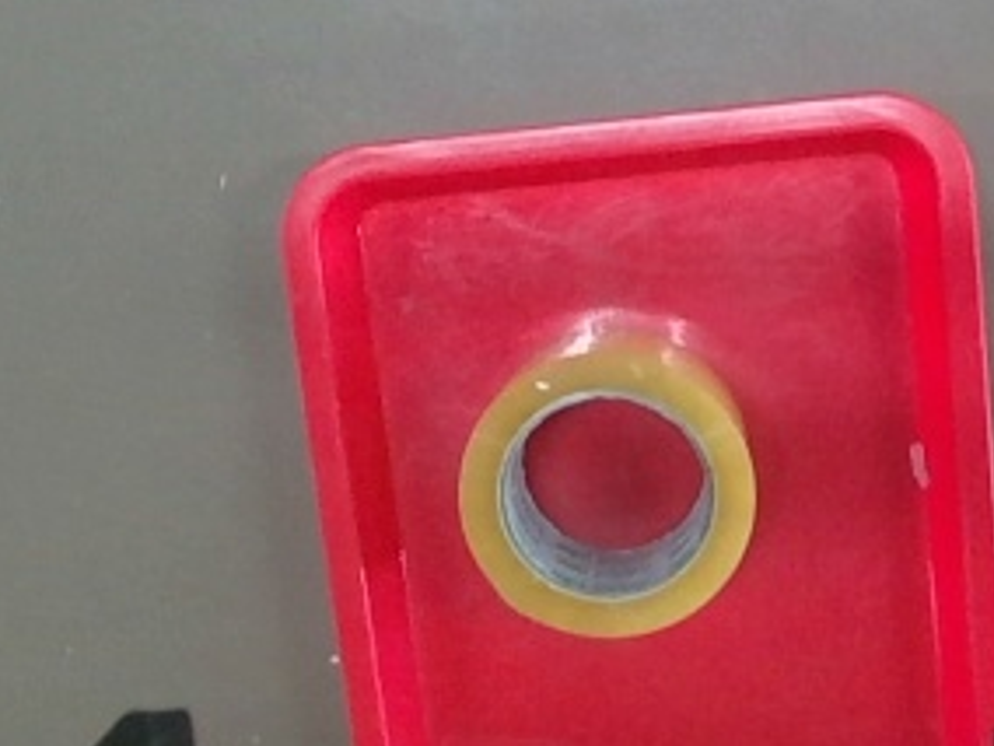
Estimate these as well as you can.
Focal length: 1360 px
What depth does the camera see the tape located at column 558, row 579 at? That's 52.5 centimetres.
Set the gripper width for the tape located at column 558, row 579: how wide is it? 11.4 centimetres
